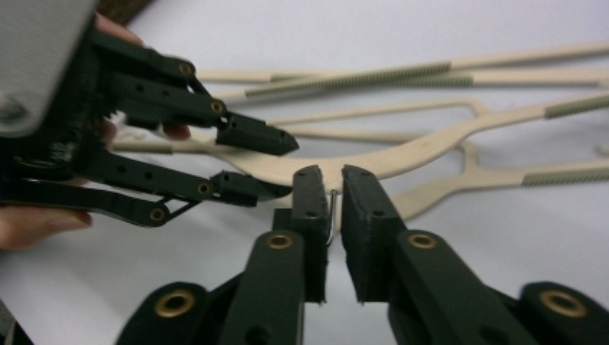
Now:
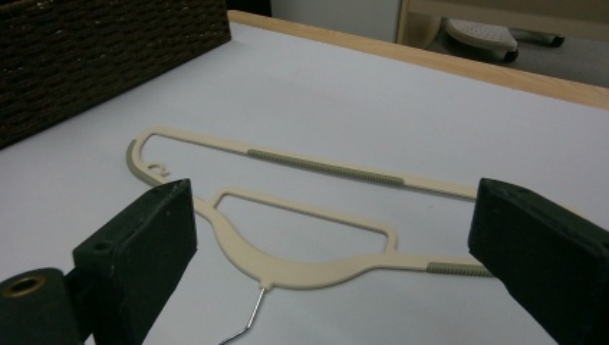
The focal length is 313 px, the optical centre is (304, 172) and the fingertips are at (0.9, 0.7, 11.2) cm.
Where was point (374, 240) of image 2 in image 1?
[446, 160]
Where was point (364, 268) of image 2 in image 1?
[442, 194]
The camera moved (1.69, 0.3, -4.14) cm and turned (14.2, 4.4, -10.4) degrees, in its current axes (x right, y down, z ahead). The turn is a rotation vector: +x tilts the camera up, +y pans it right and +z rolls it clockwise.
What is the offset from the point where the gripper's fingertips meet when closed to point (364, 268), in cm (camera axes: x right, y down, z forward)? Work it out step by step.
In image 1: (442, 194)
Lens distortion: small
Corrected for the turn = (442, 194) rotated by (-14.2, -4.4, 10.4) degrees = (408, 296)
Shift in x = 408 − 364 = 44 px
Pixels from centre = 408 − 304 = 104 px
Depth = (focal length × move right − pixels from centre × move ahead) / shift = (313 × 1.69 − 104 × (-4.14)) / 44 = (528.97 − (-430.56)) / 44 = 959.53 / 44 = 21.8 cm
Right of the camera = (x − centre x) × depth / focal length = (364 − 304) × 21.8 / 313 = 4.2 cm
Down from the camera = (y − centre y) × depth / focal length = (268 − 172) × 21.8 / 313 = 6.7 cm
From the fingertips = (right, down, depth) − fingertips = (4.2, 6.7, 21.8) − (0.9, 0.7, 11.2) = (3.3, 6.0, 10.6) cm
Between the fingers? no
